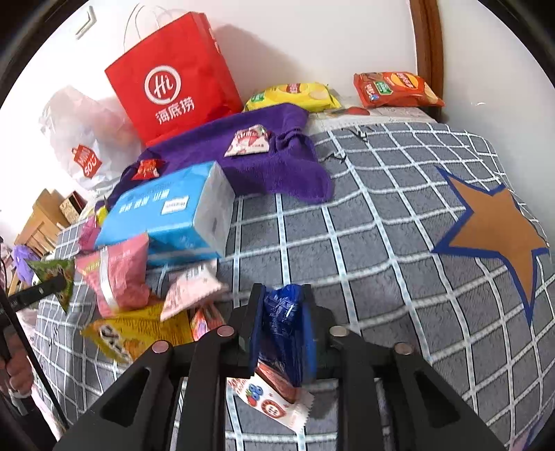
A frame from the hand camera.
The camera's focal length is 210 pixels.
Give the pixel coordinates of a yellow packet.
135,333
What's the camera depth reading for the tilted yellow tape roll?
no tilted yellow tape roll visible
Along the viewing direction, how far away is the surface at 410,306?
around 4.8 inches
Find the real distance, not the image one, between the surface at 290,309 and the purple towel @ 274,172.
around 6.0 inches
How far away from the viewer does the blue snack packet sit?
around 3.8 inches
